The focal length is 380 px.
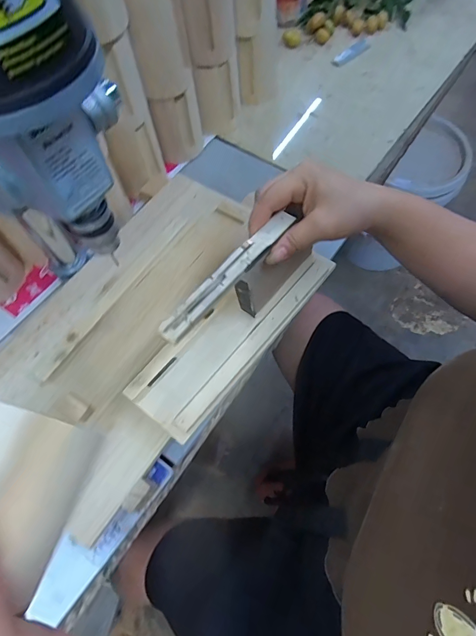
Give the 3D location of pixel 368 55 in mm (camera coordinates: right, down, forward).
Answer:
(214, -426, 629)

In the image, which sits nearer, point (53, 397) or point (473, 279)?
point (473, 279)

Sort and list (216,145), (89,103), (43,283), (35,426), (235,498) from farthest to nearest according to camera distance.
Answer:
(235,498), (216,145), (43,283), (89,103), (35,426)

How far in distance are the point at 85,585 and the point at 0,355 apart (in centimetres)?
24.2

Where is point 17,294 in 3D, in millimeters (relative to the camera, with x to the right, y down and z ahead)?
(-274, -28, 489)

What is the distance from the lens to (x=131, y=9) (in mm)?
391

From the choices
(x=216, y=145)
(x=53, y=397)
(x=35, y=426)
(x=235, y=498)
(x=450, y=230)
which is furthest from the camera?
(x=235, y=498)

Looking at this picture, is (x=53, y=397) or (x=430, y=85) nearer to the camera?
(x=53, y=397)

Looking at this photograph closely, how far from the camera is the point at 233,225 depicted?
471 millimetres

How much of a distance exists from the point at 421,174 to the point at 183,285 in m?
0.85

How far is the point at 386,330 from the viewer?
1.18m

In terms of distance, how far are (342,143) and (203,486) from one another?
0.86 meters

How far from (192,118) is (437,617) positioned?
0.56m

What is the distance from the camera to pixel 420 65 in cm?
62.2

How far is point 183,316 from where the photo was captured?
29.1 cm

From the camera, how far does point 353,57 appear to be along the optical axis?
0.63 meters

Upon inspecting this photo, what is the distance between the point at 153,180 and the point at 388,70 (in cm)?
42.6

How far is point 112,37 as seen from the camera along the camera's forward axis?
1.261ft

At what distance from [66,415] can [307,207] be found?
29.4 cm

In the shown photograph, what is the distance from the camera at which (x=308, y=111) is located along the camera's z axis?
59.1cm

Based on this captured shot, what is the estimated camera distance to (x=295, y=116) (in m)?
0.62

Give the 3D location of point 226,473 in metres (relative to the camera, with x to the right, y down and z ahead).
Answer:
(-0.029, 0.418, 1.005)

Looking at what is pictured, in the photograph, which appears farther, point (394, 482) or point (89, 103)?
point (89, 103)
